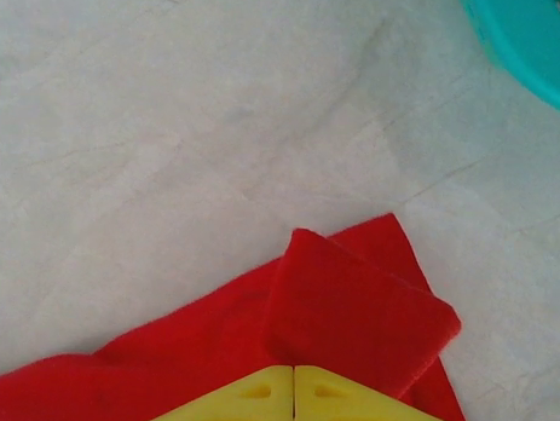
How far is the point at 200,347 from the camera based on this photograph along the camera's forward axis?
0.656 feet

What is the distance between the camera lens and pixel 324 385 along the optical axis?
0.267 feet

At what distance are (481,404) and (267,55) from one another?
6.73 inches

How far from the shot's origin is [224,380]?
7.67 inches

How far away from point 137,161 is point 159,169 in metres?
0.01

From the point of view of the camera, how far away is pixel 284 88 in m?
0.20

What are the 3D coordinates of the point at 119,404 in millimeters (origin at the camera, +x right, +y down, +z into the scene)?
(-68, 82, 200)

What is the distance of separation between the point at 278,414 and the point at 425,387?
0.14 metres

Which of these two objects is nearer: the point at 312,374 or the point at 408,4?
the point at 312,374

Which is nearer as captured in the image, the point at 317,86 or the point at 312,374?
the point at 312,374

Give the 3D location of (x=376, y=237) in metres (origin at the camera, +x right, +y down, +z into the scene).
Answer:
(0.039, 0.011, 0.191)

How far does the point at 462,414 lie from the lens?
0.19m

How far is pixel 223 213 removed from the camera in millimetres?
208

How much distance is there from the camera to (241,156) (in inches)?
8.15

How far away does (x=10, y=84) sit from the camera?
224mm

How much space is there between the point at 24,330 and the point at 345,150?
16.8 cm

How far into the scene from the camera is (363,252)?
0.19 metres

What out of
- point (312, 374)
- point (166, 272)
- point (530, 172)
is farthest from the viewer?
point (166, 272)

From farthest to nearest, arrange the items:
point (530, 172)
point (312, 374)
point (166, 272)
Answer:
1. point (166, 272)
2. point (530, 172)
3. point (312, 374)

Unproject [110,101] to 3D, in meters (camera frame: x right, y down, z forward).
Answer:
(-0.077, -0.050, 0.217)
